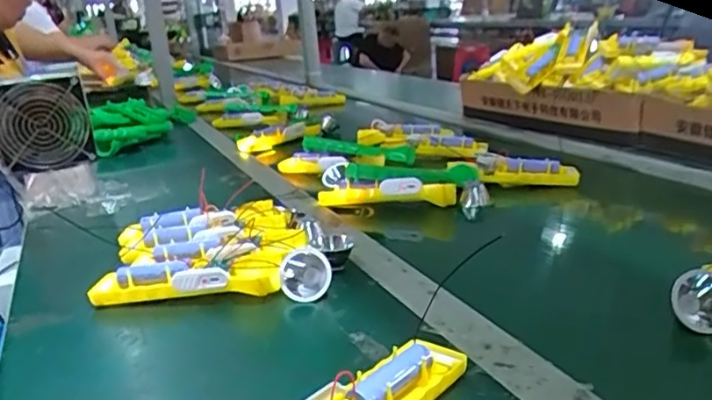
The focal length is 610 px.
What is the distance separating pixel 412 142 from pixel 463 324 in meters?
0.515

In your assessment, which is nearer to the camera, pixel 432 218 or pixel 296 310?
pixel 296 310

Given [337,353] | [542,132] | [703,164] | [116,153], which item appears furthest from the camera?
[116,153]

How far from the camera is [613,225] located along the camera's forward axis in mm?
970

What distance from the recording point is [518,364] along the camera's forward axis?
15.69 inches

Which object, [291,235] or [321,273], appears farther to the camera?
[291,235]

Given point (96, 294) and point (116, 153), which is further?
point (116, 153)

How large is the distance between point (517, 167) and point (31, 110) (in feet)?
2.059

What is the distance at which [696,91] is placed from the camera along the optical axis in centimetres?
86.6

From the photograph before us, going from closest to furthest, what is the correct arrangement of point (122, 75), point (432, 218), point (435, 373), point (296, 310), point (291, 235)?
1. point (435, 373)
2. point (296, 310)
3. point (291, 235)
4. point (432, 218)
5. point (122, 75)

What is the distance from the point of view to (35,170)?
803 millimetres

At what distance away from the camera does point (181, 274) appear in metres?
0.512

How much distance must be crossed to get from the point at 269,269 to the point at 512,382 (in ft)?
0.759

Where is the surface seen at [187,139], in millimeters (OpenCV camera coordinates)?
(-337, -120, 1225)

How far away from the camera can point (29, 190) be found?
2.662ft

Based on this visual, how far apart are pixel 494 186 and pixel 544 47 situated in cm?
38.5

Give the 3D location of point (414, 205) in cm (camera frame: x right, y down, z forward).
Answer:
(6.8, 0.7, 70.5)

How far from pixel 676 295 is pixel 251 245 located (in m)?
0.347

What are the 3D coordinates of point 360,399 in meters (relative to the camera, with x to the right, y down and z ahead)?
(0.002, 0.109, 0.331)

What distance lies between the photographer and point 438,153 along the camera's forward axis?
897 millimetres

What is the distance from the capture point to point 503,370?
0.398m

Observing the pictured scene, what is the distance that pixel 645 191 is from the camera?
0.871m

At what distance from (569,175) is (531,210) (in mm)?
63
